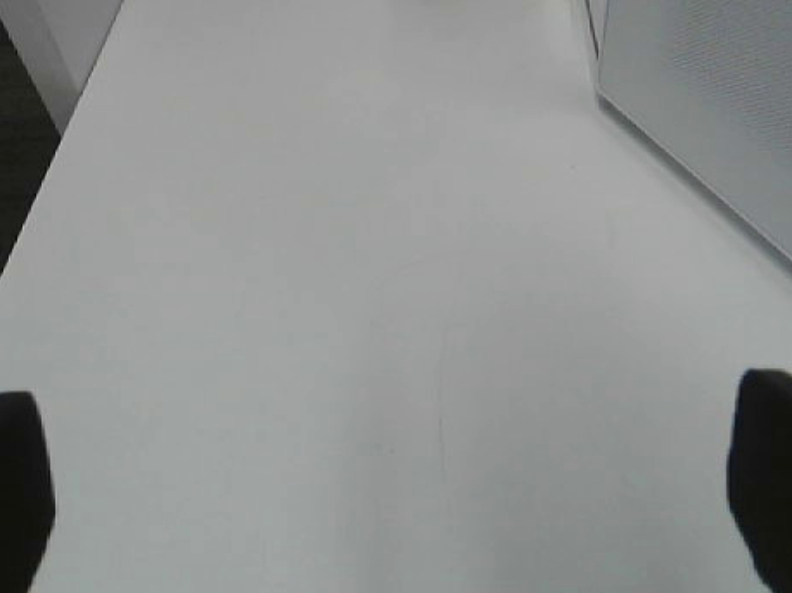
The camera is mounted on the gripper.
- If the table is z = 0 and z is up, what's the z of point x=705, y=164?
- 23 millimetres
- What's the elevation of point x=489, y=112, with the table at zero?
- 0 millimetres
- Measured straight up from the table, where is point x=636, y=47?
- 57 millimetres
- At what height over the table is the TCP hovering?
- 251 millimetres
